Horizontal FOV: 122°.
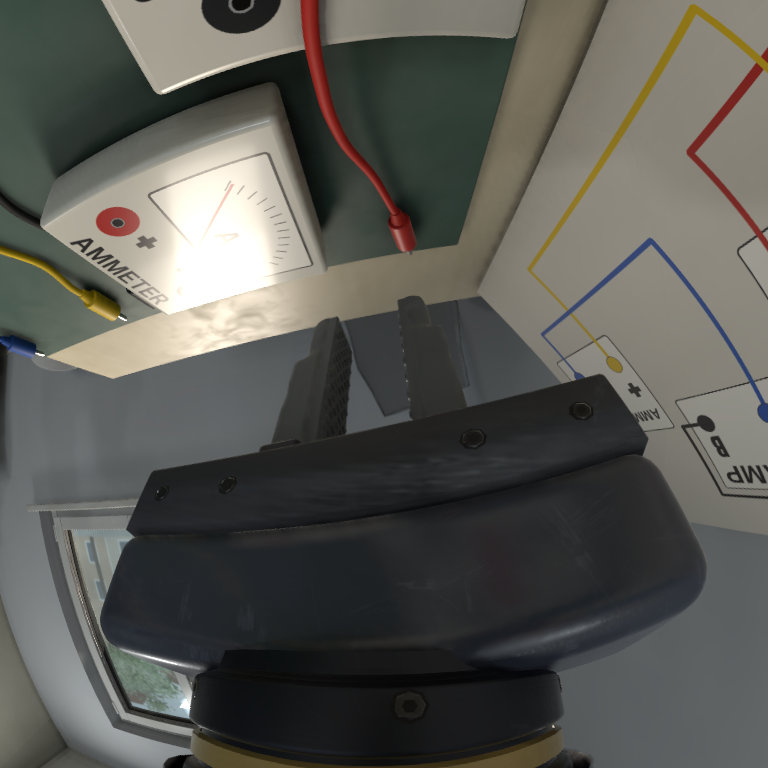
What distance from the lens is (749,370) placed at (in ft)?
0.37

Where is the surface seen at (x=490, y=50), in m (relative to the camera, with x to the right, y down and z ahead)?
(0.038, -0.118, 0.085)

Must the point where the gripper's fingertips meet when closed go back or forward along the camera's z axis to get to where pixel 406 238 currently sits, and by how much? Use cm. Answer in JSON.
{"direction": "forward", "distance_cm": 3.5}

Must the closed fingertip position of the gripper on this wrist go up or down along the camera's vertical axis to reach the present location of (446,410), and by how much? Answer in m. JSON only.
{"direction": "down", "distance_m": 0.031}

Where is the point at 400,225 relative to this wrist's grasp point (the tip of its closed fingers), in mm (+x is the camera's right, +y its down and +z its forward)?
(13, -59, 25)

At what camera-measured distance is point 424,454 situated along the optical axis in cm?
6.2

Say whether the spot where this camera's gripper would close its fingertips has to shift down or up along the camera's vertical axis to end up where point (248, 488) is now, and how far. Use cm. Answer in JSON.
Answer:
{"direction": "down", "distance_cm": 4.5}

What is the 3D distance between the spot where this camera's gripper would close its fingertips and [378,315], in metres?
0.76

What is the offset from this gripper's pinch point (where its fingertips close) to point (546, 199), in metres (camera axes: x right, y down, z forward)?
(0.095, -0.079, 0.016)

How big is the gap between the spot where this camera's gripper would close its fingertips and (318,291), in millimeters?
137

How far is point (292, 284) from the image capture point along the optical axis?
253 millimetres

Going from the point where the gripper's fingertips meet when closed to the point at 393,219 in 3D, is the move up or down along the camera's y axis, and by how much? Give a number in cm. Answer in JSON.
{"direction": "up", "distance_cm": 6.1}

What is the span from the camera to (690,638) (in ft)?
0.84

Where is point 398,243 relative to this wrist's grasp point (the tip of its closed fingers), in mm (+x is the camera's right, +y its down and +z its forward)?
(13, -56, 42)

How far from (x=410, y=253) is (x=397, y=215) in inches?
1.74

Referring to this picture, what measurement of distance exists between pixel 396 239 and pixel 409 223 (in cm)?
1.5

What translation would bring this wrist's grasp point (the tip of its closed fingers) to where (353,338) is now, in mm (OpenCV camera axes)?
(-79, -100, 827)

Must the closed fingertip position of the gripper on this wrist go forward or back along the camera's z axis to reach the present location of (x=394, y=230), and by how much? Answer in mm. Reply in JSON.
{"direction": "forward", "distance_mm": 27}

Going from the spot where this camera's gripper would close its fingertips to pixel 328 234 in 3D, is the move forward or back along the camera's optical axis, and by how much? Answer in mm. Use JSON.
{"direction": "forward", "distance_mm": 36}
